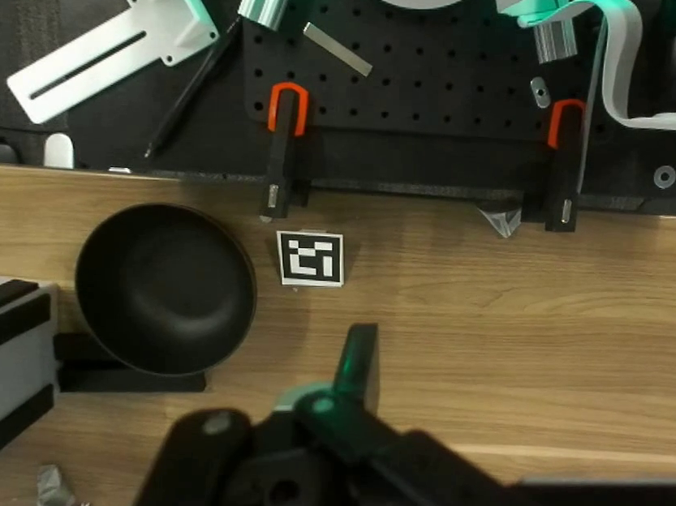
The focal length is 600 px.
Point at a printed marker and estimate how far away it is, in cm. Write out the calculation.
Position in the image: (311, 259)
Edge pixels: (279, 259), (342, 259)
Apparent size = 342 - 279 = 63 px
True size: about 6.6 cm
Depth = focal length * true size / apparent size = 600 * 6.6 / 63 = 62.9 cm
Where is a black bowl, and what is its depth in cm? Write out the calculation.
Position in the image: (165, 290)
Edge pixels: (165, 204), (165, 376)
Apparent size = 376 - 204 = 172 px
True size: about 17.1 cm
Depth = focal length * true size / apparent size = 600 * 17.1 / 172 = 59.7 cm
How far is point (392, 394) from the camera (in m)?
0.678
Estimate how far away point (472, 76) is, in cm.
47.4
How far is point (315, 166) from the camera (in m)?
0.498
